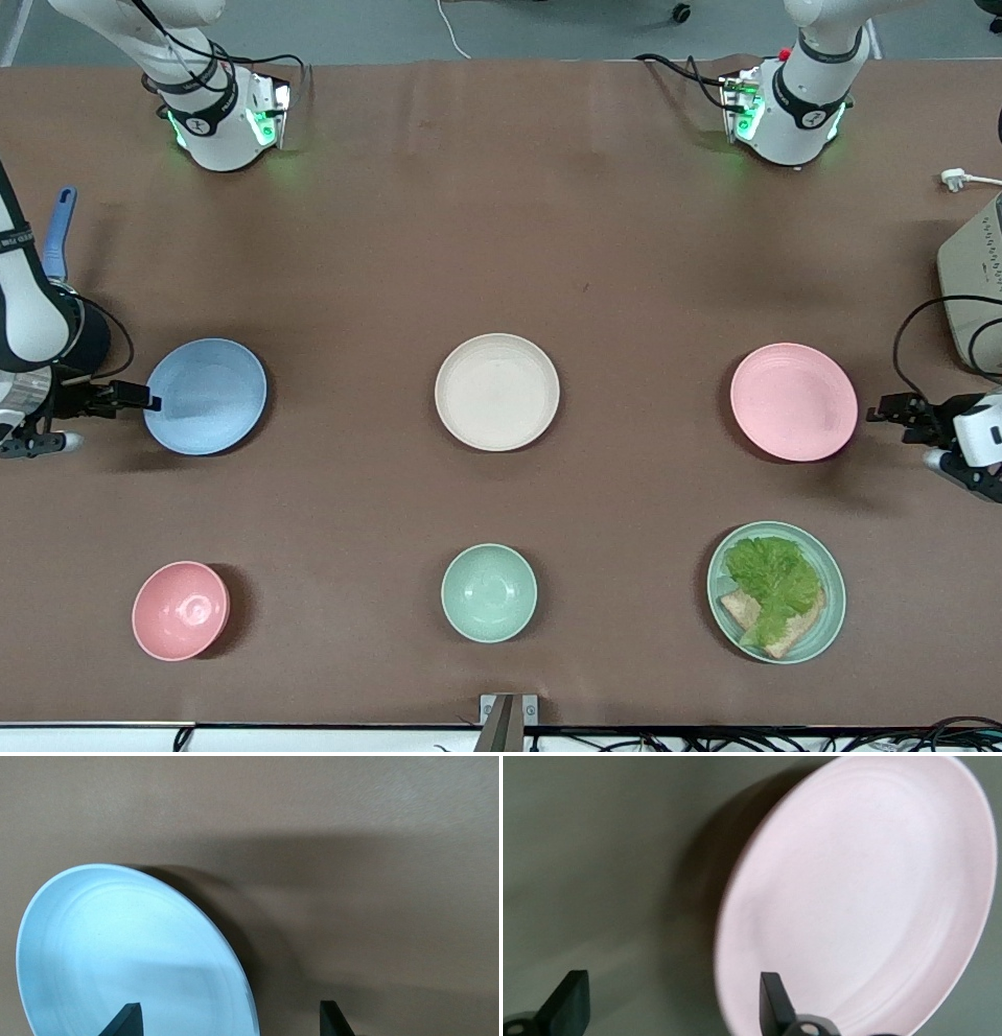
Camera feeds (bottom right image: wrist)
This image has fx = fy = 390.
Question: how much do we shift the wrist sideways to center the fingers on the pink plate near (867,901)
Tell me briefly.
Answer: Maybe 116 mm to the right.

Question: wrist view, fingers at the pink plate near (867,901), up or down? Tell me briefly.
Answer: Nudge it up.

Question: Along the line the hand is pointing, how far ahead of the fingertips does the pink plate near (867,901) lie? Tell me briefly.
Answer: 82 mm along the approach axis.

